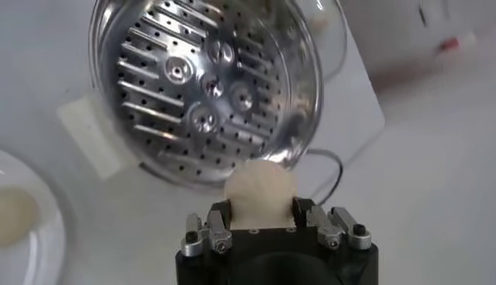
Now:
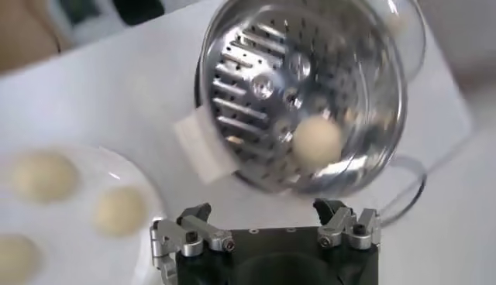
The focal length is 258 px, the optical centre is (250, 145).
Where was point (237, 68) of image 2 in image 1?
[148, 48]
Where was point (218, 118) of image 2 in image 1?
[124, 104]
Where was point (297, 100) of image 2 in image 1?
[217, 87]
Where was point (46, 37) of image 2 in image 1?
out of view
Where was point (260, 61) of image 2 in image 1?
[175, 43]
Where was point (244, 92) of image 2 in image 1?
[156, 76]
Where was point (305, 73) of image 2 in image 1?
[227, 60]
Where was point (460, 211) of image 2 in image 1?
[372, 196]
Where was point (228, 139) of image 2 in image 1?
[136, 128]
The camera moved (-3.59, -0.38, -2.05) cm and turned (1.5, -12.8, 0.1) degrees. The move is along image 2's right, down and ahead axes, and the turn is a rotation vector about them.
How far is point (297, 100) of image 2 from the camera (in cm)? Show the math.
Same point in image 1: (217, 87)
Lens distortion: small
Without the rotation = (217, 87) rotated by (-1.5, 12.8, -0.1) degrees = (275, 94)
Parallax in x = 275 − 297 = -22 px
Pixels from centre = 275 − 250 = 25 px
Depth = (focal length × move right − pixels from centre × move ahead) ÷ parallax = (258 × (-3.59) − 25 × (-2.05)) ÷ (-22) = (-926.22 − (-51.25)) ÷ (-22) = -874.97 ÷ (-22) = 39.8 cm
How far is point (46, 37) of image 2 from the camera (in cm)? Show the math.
Same point in image 1: out of view, so can't triangulate
Depth by eye ≈ 103.2 cm
